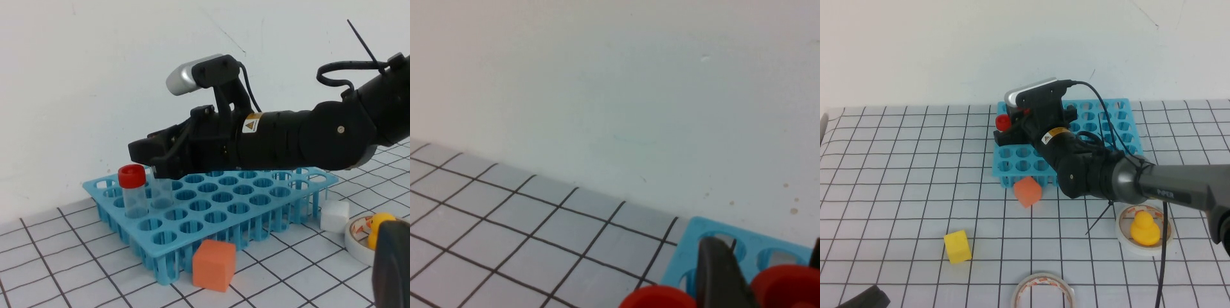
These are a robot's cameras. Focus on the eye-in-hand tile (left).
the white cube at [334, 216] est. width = 36 millimetres.
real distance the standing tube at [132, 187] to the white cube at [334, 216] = 260 millimetres.
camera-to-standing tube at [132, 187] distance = 497 millimetres.
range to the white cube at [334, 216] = 586 millimetres.
